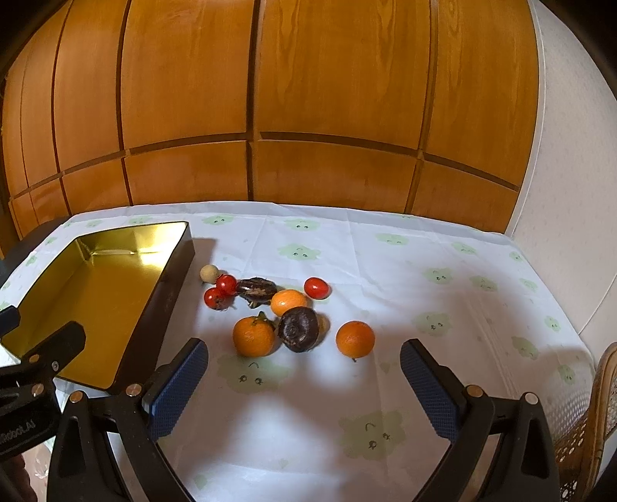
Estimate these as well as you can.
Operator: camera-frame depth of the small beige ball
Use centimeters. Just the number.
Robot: 29.5
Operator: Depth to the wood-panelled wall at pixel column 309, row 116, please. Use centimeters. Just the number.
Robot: 44.5
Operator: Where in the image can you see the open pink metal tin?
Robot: not in view
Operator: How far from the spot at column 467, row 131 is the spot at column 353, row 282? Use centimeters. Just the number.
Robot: 51.7
